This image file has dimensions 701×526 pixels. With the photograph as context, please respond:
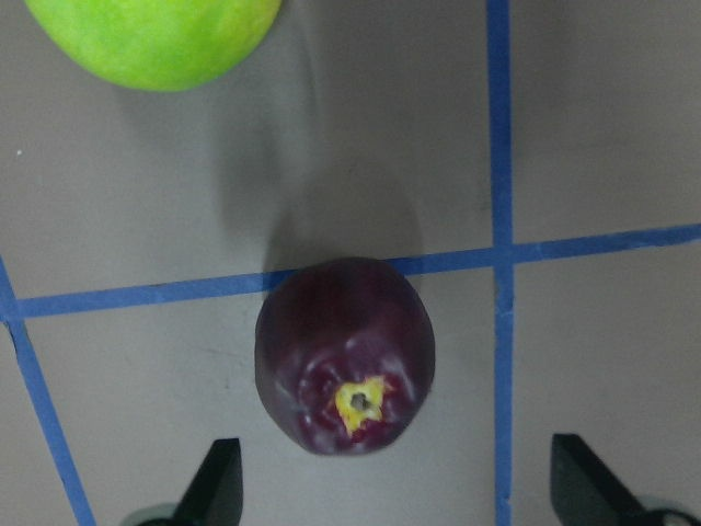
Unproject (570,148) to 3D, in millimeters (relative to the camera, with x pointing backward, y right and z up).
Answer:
(-233, 99, 53)

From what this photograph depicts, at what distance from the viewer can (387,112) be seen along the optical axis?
0.727ft

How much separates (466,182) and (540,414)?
140 millimetres

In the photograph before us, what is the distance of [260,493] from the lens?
0.939 feet

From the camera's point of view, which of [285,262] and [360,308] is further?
[285,262]

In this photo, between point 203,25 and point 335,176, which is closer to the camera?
point 203,25

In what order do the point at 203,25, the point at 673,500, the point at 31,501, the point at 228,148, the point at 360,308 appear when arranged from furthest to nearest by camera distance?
the point at 673,500 > the point at 31,501 > the point at 228,148 > the point at 360,308 > the point at 203,25

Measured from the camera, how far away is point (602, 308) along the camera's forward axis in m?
0.262

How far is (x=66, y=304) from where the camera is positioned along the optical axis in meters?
0.240

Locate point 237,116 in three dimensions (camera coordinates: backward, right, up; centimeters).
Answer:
(-21.8, -5.0, 6.4)

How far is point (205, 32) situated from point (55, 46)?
0.309 feet

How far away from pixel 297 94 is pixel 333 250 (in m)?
0.072

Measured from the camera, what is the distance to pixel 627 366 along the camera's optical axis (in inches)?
10.84

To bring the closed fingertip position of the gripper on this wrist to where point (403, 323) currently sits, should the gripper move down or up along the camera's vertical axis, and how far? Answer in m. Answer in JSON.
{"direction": "up", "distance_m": 0.034}

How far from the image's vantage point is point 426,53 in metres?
0.215

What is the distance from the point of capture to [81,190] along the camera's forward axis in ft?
0.732

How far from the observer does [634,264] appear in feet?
0.836

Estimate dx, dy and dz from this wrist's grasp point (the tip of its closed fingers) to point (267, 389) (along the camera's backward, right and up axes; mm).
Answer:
(-44, -47, 7)

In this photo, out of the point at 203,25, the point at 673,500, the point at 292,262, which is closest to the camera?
the point at 203,25

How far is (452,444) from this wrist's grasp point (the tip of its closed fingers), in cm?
13.8

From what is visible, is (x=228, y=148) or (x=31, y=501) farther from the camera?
(x=31, y=501)

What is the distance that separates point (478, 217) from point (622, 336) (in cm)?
10.7

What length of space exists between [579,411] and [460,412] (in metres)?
0.068

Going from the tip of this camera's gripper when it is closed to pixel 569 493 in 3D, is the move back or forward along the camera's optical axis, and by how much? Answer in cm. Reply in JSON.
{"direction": "back", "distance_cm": 2.7}

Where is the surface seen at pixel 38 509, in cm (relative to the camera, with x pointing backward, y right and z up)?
(-27.9, -17.4, -13.5)

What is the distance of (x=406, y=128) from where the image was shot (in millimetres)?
225

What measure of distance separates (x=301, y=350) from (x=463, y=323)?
0.323 feet
